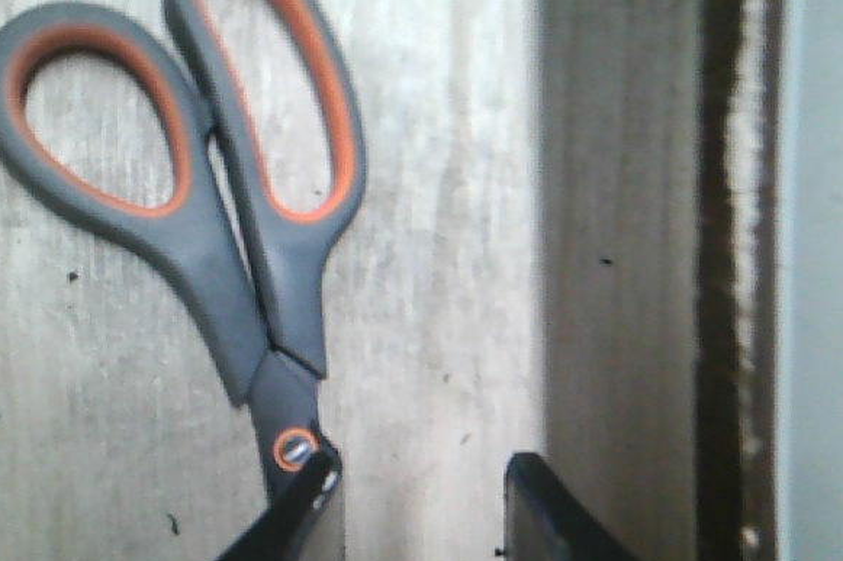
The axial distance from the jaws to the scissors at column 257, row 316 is 2.1 inches.
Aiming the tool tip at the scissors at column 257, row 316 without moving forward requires 1.6 inches left and 0.5 inches up.
